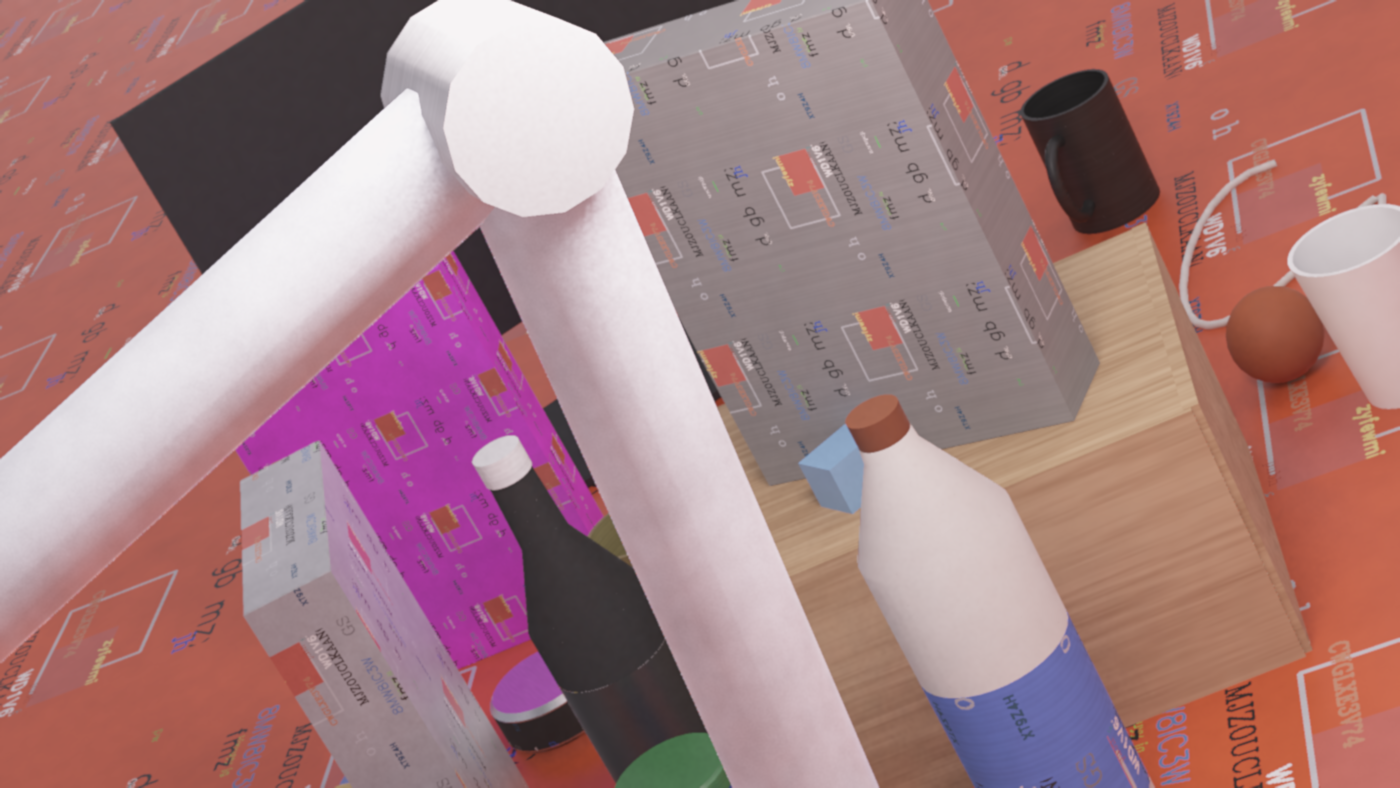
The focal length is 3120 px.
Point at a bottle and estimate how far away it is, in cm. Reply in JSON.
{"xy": [589, 620], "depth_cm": 183.4}
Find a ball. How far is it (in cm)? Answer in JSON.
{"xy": [1274, 334], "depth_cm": 206.2}
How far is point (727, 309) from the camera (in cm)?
184.1
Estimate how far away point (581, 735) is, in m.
2.130
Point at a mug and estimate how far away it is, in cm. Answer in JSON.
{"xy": [1090, 151], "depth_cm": 239.7}
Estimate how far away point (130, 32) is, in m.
4.480
